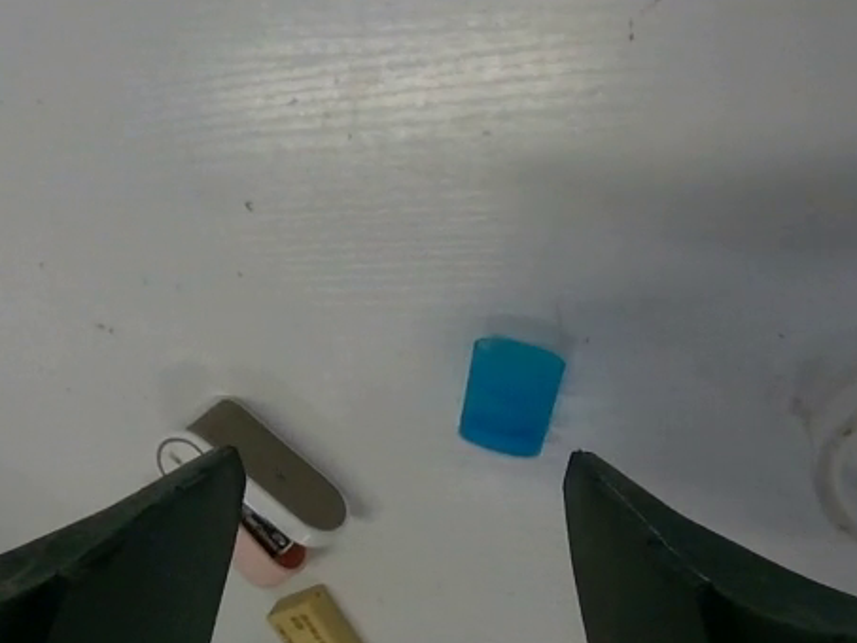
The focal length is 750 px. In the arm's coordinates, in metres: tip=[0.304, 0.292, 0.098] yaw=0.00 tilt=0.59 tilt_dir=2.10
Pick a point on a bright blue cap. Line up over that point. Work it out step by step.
Bright blue cap: at (515, 375)
Going straight down, the gripper lands at: (490, 355)
Offset right in the image ≈ 0.008 m
Offset up in the image ≈ -0.005 m
Image right, in the arm's axes = (cos(yaw), sin(yaw)) = (cos(0.00), sin(0.00)) = (1.000, 0.000)
Image up, in the arm's axes = (-sin(yaw), cos(yaw)) = (0.000, 1.000)
Move = offset right * image right + offset up * image up = 0.008 * (1.000, 0.000) + (-0.005) * (0.000, 1.000) = (0.008, -0.005) m
Target = tip + move = (0.304, 0.292) + (0.008, -0.005) = (0.312, 0.287) m
Distance to move = sqrt(0.008^2 + (-0.005)^2) = 0.009 m
Lined up before the move (within 0.02 m)? 0.009 < 0.02, so yes
